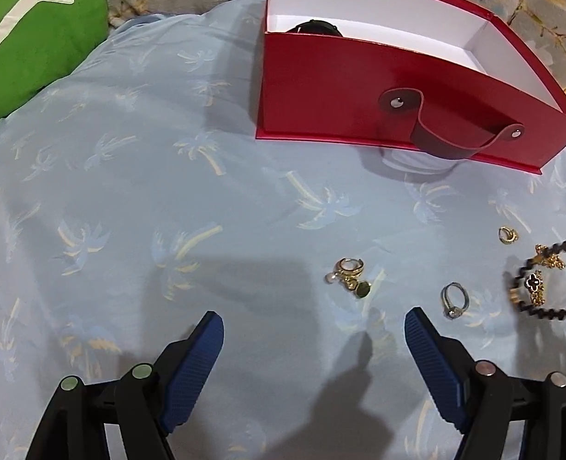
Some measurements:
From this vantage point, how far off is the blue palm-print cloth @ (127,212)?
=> Close to 17.1 centimetres.
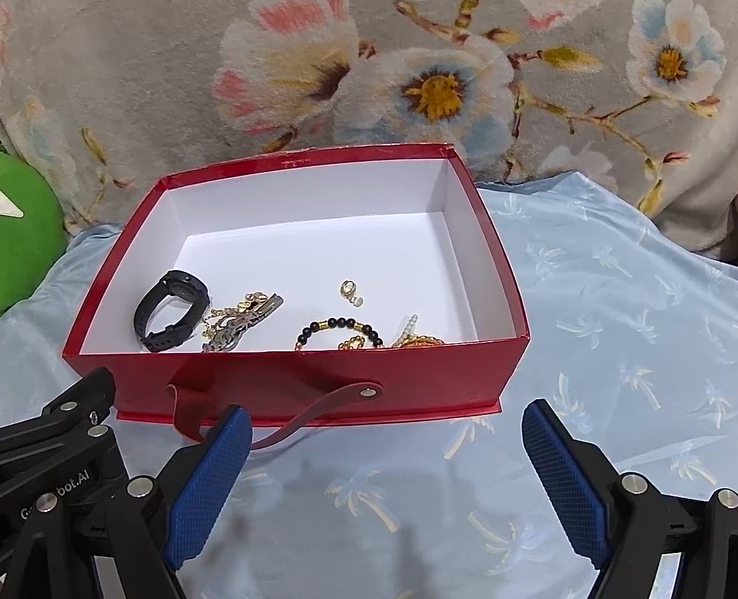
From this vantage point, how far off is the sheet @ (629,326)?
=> Close to 32.0 centimetres.
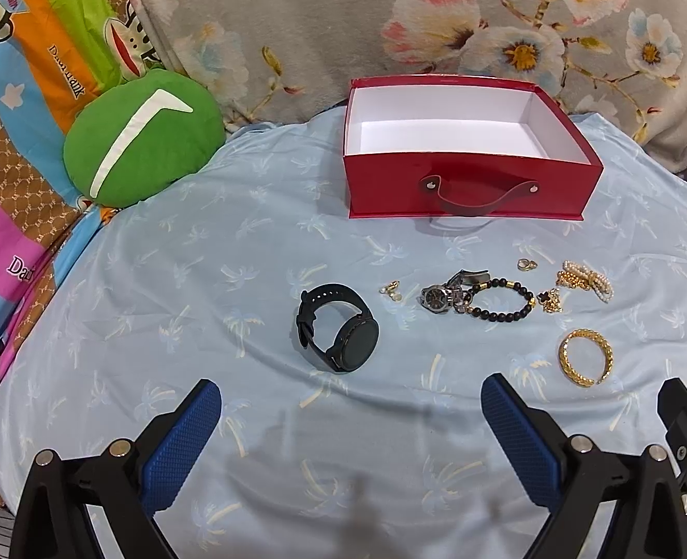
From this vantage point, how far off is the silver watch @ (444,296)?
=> Close to 28.1 centimetres.
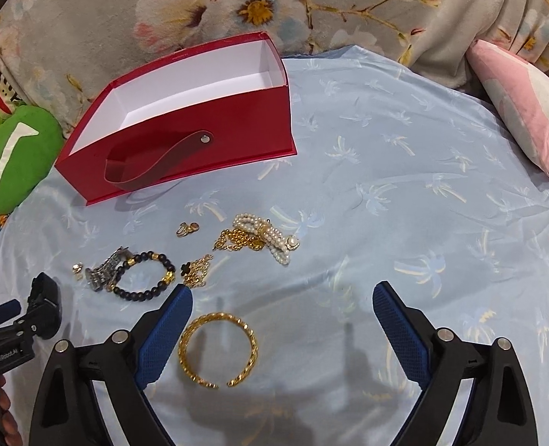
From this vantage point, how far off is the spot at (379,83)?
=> Close to 35.7 centimetres.
